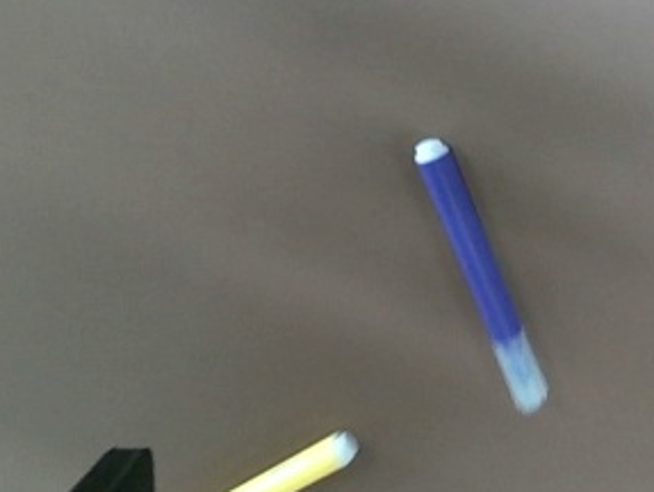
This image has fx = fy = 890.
distance from camera to pixel 491,226 (millimeters): 387
pixel 566,12 z distance from camera (millimeters): 342
pixel 538,197 depth estimate (millimeters): 376
est. distance pixel 491,226 to pixel 187,244 (millimeters): 140
pixel 573,69 depth from viewpoint (millimeters): 350
true distance pixel 199,55 to pixel 573,69 (millimeters): 160
